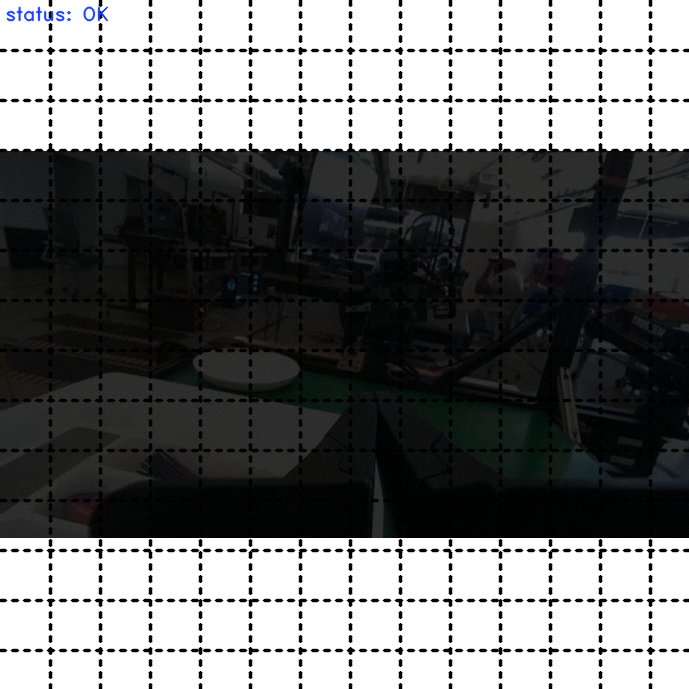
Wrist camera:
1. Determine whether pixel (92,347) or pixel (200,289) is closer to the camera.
Pixel (92,347)
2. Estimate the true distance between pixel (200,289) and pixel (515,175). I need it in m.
4.60 m
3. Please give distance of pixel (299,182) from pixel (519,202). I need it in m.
4.70 m
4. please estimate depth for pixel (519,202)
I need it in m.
4.91 m
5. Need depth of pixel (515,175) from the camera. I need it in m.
4.76 m
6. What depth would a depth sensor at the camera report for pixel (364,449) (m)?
0.07 m
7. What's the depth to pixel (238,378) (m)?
0.61 m
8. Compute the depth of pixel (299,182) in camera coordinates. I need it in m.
1.29 m
